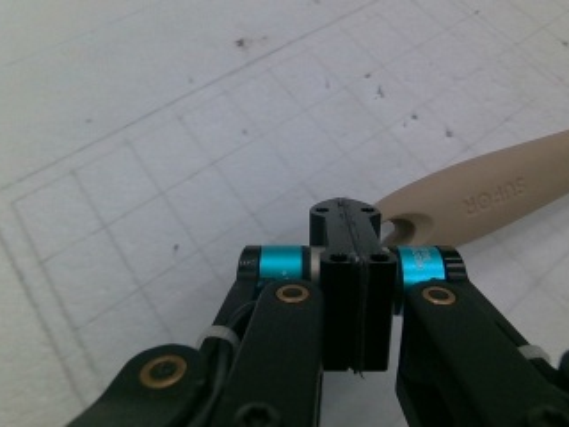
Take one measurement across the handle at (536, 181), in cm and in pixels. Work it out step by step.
True size ≈ 2.1 cm
Opposite edges: (522, 144), (545, 204)
Apparent size = √((545 − 522)² + (204 − 144)²) = 64 px
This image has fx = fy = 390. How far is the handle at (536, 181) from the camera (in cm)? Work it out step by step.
Depth = focal length × true size ÷ apparent size = 390 × 2.1 ÷ 64 = 12.8 cm
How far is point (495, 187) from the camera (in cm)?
12.0
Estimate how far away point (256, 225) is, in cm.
12.5
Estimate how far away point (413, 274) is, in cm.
7.7
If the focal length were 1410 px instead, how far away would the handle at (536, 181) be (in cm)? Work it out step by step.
Depth = focal length × true size ÷ apparent size = 1410 × 2.1 ÷ 64 = 46.3 cm
